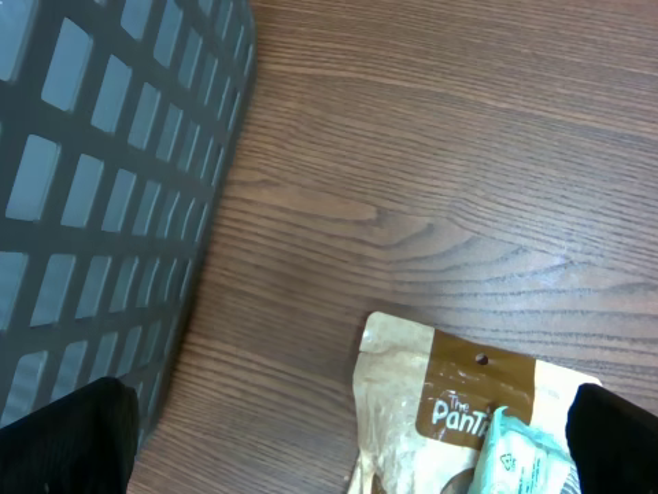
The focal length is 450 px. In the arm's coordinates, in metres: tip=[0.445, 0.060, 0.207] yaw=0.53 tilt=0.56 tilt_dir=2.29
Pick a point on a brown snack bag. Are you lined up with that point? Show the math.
Brown snack bag: pixel (435, 379)
Where the gripper would land: (380, 329)
Gap right in the picture ≈ 0.034 m
Gap up in the picture ≈ -0.029 m
Picture right, in the arm's axes = (cos(yaw), sin(yaw)) = (cos(0.53), sin(0.53)) = (0.863, 0.506)
Picture up, in the arm's axes = (-sin(yaw), cos(yaw)) = (-0.506, 0.863)
Move = gap right * picture right + gap up * picture up = 0.034 * (0.863, 0.506) + (-0.029) * (-0.506, 0.863) = (0.044, -0.008) m
Target = tip + move = (0.445, 0.060) + (0.044, -0.008) = (0.489, 0.052) m
Distance to move = sqrt(0.044^2 + (-0.008)^2) = 0.045 m
Lined up (within 0.02 m)? 0.045 >= 0.02, so no
